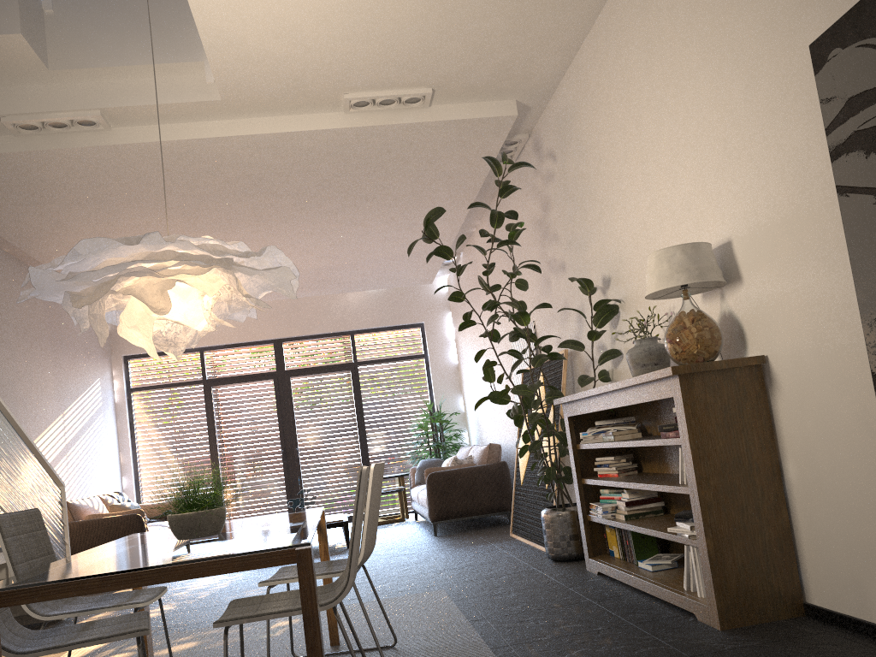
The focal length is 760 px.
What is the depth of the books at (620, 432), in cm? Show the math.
Edges: (605, 433), (639, 432)
Physical size ~ 21.5 cm
Apparent size = sqrt((639 - 605)**2 + (433 - 432)**2) = 34 px
Depth = focal length * physical size / apparent size = 760 * 21.5 / 34 = 480.6 cm
